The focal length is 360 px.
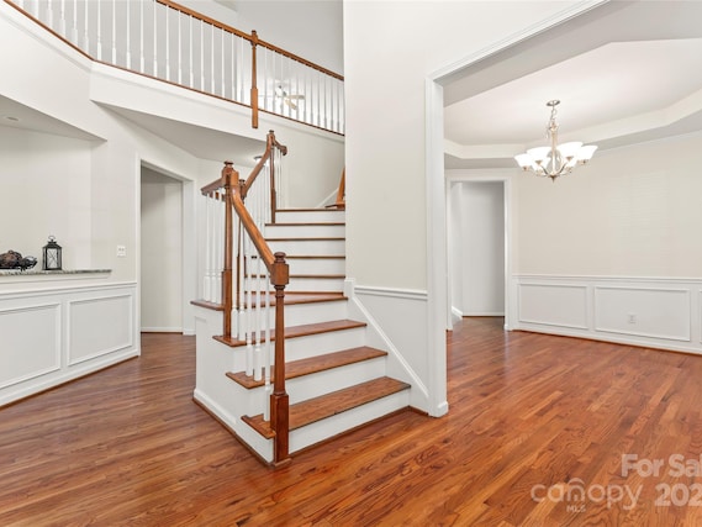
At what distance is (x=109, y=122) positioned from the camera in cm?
359

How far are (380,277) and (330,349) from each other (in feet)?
2.20

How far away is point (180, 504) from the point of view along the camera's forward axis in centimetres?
153

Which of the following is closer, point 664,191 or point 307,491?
point 307,491

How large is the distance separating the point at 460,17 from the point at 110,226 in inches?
143

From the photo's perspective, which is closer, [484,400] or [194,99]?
[484,400]

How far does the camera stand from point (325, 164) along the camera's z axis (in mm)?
5418

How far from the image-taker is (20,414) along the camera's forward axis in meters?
2.48

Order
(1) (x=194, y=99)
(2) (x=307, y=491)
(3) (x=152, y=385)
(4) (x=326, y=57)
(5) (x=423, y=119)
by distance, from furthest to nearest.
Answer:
1. (4) (x=326, y=57)
2. (1) (x=194, y=99)
3. (3) (x=152, y=385)
4. (5) (x=423, y=119)
5. (2) (x=307, y=491)

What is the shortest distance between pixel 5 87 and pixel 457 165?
16.4 ft

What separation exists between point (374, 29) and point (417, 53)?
0.62 m

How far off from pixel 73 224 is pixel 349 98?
2964 millimetres

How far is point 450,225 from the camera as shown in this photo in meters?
6.81

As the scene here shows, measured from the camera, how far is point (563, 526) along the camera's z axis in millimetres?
1386

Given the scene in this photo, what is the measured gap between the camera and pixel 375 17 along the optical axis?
2.85 metres

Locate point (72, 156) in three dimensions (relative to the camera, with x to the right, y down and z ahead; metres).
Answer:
(-2.75, -1.06, 3.53)

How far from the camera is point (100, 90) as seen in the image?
344cm

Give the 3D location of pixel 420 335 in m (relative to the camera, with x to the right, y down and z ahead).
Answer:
(0.48, 0.50, 2.46)

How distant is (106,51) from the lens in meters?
5.43

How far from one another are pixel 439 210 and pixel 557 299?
11.8 feet

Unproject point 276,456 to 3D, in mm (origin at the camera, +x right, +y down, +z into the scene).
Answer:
(-372, 970, 1796)

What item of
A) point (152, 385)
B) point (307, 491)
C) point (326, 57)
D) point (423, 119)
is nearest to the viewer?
point (307, 491)

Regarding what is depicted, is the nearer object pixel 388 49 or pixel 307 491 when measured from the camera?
pixel 307 491
